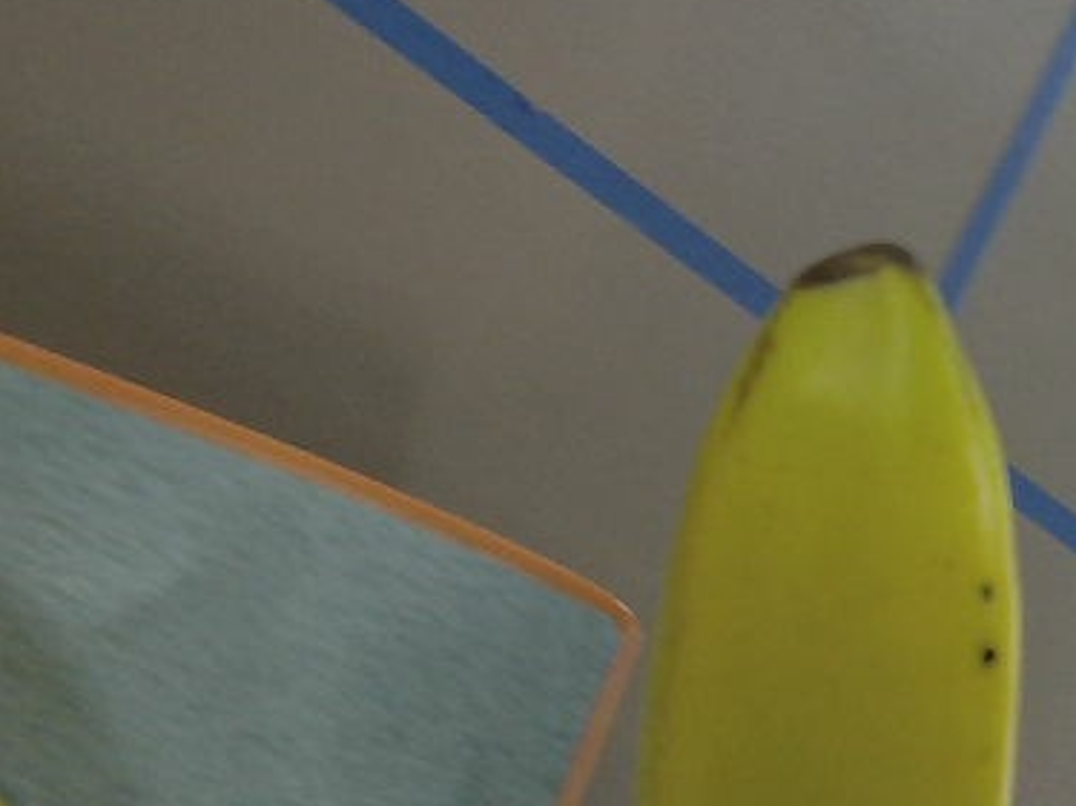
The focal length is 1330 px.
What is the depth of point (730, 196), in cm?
32.7
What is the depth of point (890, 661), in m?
0.131
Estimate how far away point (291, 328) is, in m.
0.285
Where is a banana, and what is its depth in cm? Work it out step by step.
Pixel: (830, 729)
Opposite edges: (656, 655), (1017, 681)
Size in the image = sqrt((1017 - 656)^2 + (681 - 655)^2) = 362 px
Actual size ≈ 3.8 cm
Depth = focal length * actual size / size in the image = 1330 * 3.8 / 362 = 14.0 cm
